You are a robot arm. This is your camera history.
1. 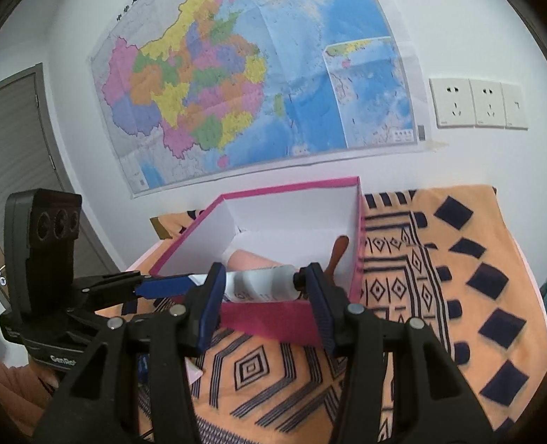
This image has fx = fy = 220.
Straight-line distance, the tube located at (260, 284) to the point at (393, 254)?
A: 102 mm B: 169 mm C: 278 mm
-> C
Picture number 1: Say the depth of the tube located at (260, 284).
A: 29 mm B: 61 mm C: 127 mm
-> C
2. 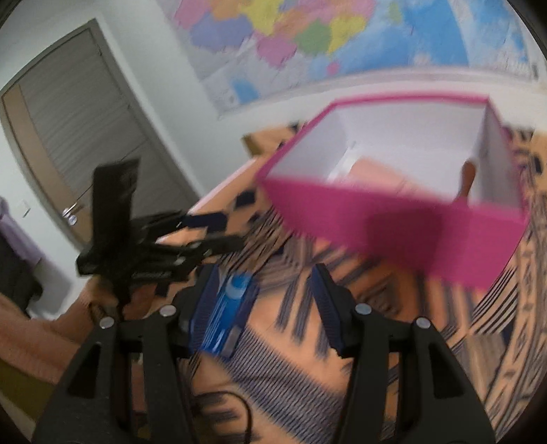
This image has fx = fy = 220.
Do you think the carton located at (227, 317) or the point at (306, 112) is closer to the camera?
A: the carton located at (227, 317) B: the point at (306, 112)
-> A
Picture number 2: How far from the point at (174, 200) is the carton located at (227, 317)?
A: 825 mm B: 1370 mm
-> B
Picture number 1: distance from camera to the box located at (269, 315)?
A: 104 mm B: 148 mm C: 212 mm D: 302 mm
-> C
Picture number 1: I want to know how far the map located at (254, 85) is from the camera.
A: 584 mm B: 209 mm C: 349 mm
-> C
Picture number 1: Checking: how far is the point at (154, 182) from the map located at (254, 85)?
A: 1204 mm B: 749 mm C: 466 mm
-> C
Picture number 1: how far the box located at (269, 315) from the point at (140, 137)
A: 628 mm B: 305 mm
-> A
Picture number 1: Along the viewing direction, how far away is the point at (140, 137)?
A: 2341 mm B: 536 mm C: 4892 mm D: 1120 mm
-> B
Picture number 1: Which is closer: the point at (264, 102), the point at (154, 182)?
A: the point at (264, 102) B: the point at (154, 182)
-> A
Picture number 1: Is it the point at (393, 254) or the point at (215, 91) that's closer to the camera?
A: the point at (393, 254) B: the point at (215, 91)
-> A
